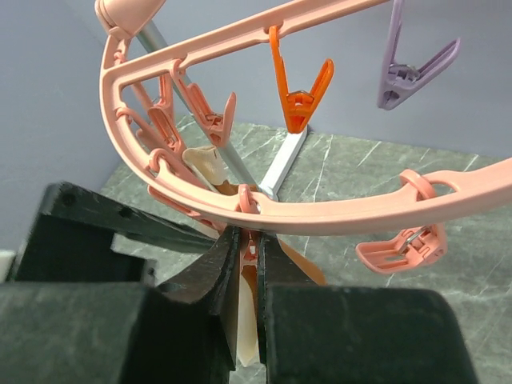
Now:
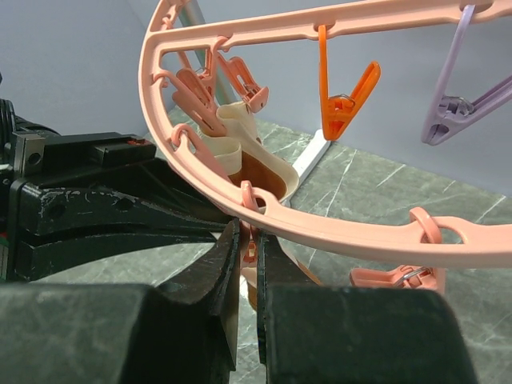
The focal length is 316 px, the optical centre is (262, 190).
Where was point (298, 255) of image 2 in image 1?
[292, 245]
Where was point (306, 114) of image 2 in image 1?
[278, 108]
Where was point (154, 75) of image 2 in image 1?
moved
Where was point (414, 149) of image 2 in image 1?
[386, 124]
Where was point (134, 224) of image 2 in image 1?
moved
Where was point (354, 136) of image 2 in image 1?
[327, 122]
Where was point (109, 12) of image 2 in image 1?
[70, 40]
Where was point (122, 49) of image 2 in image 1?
[88, 74]
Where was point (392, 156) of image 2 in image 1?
[367, 135]
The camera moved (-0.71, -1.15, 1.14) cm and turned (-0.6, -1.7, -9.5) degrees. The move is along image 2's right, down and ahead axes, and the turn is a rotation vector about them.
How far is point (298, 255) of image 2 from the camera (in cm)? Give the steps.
Match in image 1: (292, 245)
Lens distortion: small
With the camera's turn undone = (292, 245) rotated by (0.6, 1.7, 9.5) degrees = (292, 247)
Parallax in y = 247 - 255 = -8 px, too small to triangulate
Depth ≈ 51.2 cm
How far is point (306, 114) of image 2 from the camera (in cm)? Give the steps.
Match in image 1: (278, 108)
Lens distortion: small
With the camera's turn undone = (278, 108) rotated by (0.6, 1.7, 9.5) degrees = (301, 109)
Parallax in x = 301 - 306 = -5 px, too small to triangulate
Depth ≈ 62.4 cm
